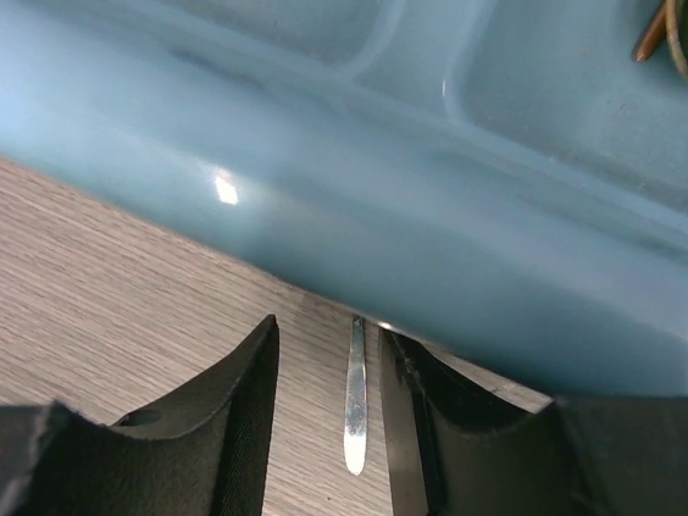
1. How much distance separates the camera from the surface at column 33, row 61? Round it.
8cm
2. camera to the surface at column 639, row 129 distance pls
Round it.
13cm
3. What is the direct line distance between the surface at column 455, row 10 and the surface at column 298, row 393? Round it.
13cm
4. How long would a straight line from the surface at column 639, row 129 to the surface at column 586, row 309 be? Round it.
8cm
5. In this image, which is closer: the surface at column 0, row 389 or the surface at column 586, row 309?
the surface at column 586, row 309
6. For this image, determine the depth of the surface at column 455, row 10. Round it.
13cm
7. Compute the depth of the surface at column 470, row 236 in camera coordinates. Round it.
8cm
